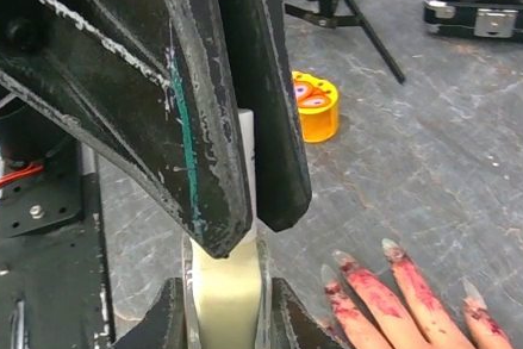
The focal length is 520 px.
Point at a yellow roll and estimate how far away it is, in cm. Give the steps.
Pixel: (316, 106)
Opposite edges: (313, 76), (325, 141)
Apparent size = sqrt((325 - 313)^2 + (141 - 76)^2) = 66 px
Real size: about 5.2 cm
Depth = focal length * real size / apparent size = 520 * 5.2 / 66 = 41.0 cm
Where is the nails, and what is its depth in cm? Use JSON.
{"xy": [393, 249], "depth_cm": 33.1}
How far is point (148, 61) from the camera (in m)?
0.108
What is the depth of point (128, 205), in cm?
41.4
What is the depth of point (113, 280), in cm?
37.4
